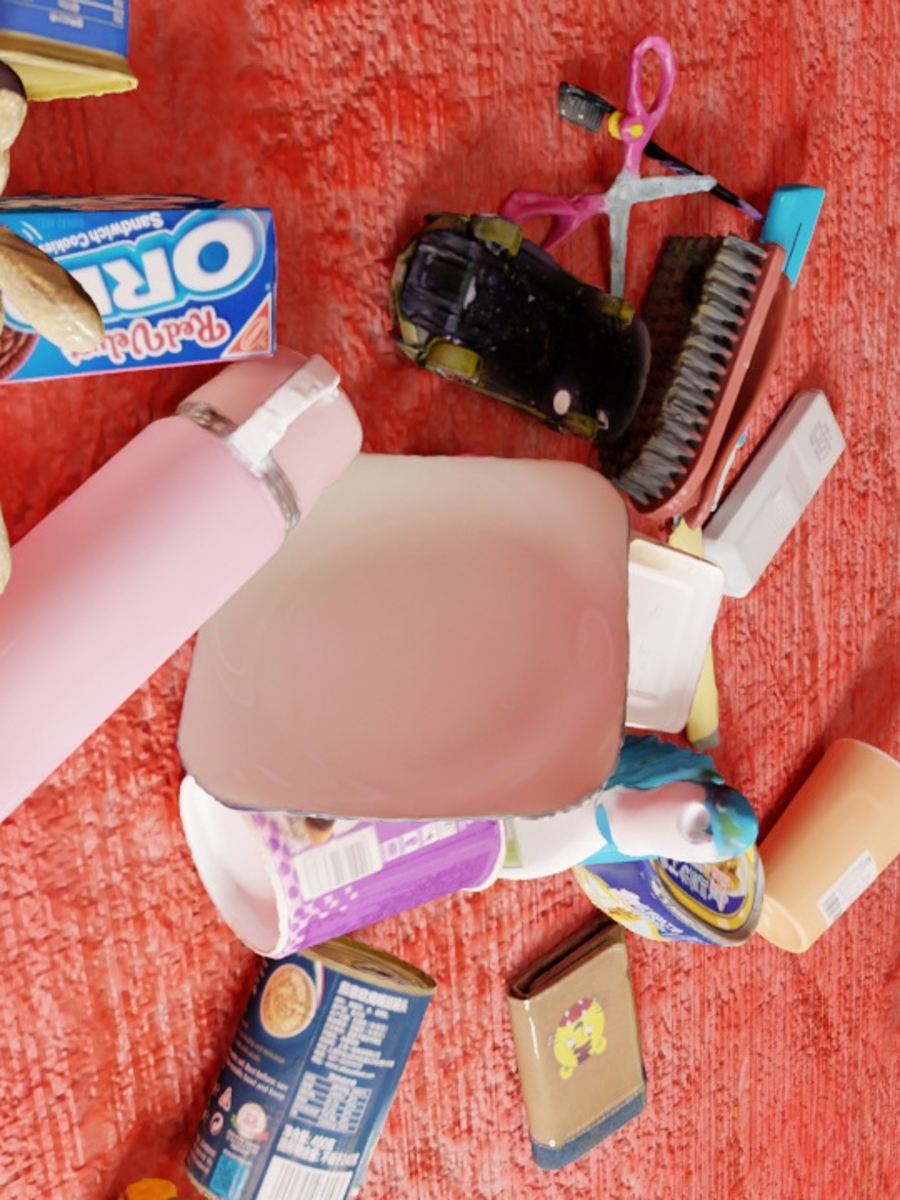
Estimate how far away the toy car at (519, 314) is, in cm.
68.6
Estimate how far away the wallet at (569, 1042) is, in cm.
83.9
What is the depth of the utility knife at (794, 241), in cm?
82.5
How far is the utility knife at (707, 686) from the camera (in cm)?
84.3
